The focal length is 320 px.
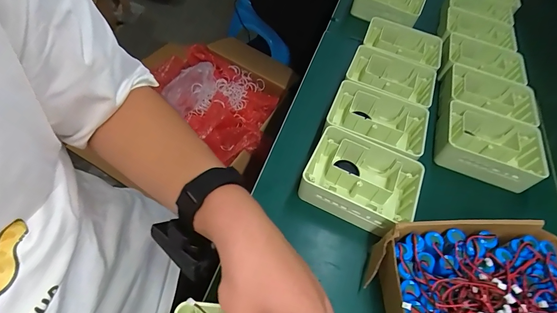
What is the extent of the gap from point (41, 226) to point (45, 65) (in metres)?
0.15

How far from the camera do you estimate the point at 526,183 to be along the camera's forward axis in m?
0.46

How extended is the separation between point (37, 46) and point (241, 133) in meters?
0.70

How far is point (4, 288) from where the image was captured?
26.0cm

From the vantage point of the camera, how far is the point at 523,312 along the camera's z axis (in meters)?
0.29

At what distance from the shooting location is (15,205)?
0.26 m

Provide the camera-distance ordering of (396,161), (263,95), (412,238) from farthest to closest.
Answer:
(263,95) → (396,161) → (412,238)

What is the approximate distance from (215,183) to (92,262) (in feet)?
0.57

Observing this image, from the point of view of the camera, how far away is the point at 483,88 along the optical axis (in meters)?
0.57

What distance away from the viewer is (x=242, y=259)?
0.882 feet

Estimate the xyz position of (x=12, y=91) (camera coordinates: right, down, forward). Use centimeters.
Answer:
(-19.9, -4.8, 23.7)

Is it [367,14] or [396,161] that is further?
[367,14]

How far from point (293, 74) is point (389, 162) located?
0.79 metres

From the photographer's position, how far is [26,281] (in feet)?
0.91

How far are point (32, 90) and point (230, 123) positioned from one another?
2.329ft

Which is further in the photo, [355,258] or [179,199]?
[355,258]

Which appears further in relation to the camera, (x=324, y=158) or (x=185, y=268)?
(x=324, y=158)

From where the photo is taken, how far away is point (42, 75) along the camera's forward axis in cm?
25.9

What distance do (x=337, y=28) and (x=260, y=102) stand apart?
40.1 centimetres

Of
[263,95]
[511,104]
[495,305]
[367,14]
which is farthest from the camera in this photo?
[263,95]

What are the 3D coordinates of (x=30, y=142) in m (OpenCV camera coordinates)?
(-0.205, -0.012, 0.263)

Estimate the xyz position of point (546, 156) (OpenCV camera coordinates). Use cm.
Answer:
(39.3, 0.0, 46.4)

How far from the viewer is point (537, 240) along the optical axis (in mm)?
353
